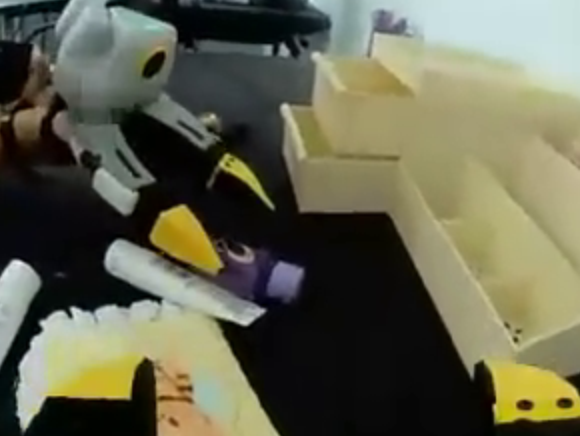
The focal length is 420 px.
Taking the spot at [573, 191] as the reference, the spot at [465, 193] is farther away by 2.6 inches.
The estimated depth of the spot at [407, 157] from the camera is 14.4 inches.
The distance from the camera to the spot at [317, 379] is 9.6 inches.
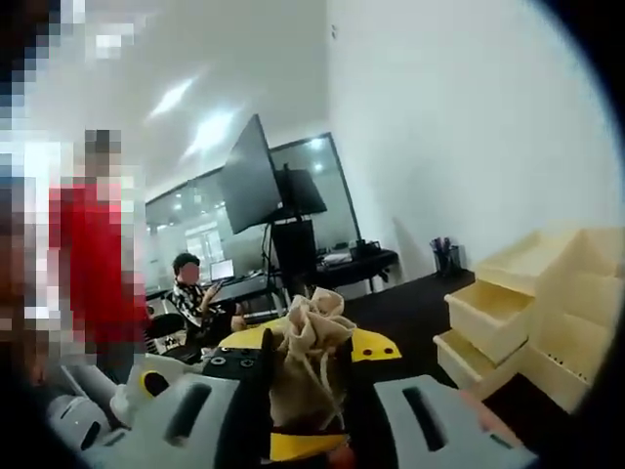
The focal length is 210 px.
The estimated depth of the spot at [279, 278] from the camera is 38.3 inches.
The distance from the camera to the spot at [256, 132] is 25.4 inches.
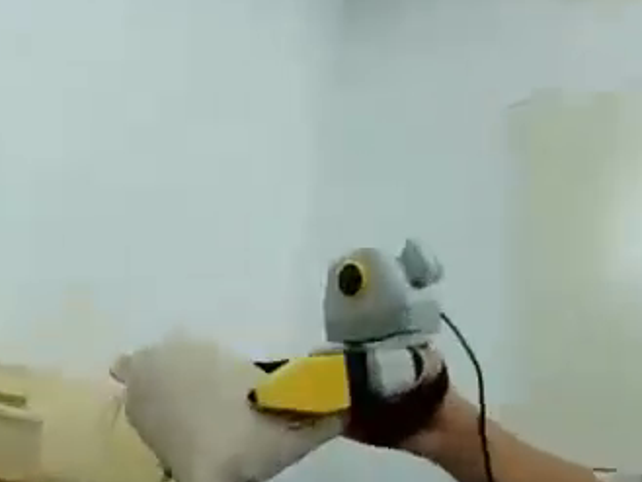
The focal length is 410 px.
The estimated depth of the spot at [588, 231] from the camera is 25.6 inches.
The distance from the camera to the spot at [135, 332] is 24.3 inches.
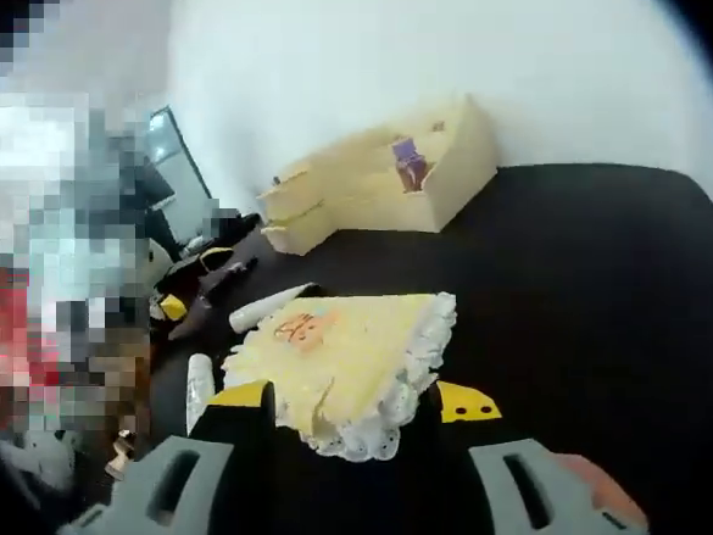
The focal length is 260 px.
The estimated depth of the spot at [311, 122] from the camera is 26.9 inches.
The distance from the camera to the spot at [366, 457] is 4.2 inches.
